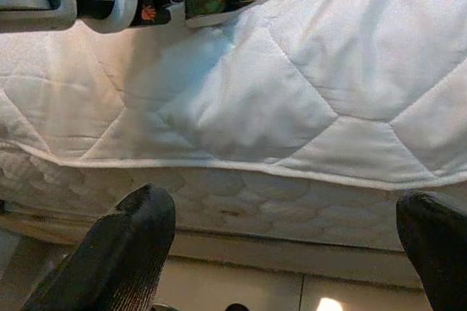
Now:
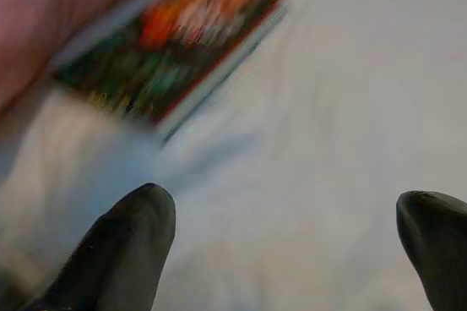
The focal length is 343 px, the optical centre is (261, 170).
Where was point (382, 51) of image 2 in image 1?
out of view
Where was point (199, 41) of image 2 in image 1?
out of view
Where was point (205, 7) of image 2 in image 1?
out of view
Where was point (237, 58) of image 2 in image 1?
out of view
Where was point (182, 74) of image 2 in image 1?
out of view
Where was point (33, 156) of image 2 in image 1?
out of view
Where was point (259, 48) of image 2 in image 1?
out of view
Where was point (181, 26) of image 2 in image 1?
out of view
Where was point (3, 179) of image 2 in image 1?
out of view
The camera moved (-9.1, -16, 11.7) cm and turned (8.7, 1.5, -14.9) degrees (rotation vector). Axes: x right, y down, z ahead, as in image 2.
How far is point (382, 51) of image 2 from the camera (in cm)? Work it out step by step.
In image 1: out of view, so can't triangulate
Depth: about 28.2 cm
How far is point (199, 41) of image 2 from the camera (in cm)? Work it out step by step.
In image 1: out of view, so can't triangulate
Depth: about 30.8 cm
